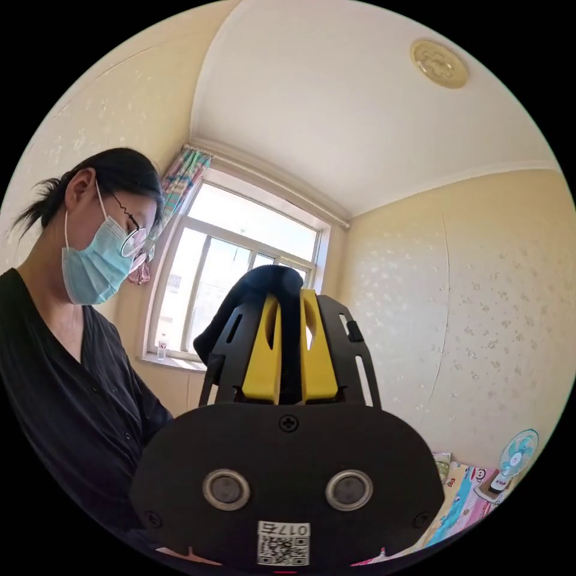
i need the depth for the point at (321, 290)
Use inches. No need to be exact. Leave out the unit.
89
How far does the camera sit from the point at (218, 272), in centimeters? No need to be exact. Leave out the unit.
189
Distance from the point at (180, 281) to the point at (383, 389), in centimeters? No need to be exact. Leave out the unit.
248
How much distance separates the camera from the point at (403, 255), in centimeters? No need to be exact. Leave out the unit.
163
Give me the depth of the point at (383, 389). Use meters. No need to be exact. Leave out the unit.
1.41
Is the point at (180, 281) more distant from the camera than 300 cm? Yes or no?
no
